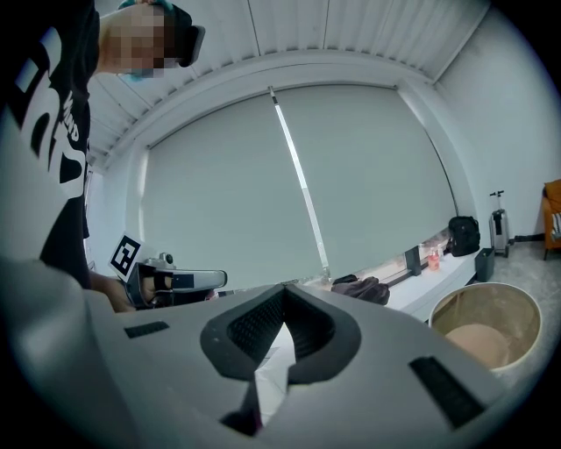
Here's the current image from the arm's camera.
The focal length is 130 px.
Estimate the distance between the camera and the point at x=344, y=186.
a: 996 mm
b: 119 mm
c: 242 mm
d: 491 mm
a
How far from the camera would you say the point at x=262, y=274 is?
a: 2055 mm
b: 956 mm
b
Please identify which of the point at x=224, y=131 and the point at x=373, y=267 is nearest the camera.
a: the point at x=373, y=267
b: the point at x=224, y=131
a
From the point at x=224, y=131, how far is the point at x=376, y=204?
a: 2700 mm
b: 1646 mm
b
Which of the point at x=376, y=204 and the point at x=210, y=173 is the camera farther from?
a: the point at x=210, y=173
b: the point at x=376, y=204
a
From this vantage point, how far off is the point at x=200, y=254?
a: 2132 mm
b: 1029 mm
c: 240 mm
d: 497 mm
b
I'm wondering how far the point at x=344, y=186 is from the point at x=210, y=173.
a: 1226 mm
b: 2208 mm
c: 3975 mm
a
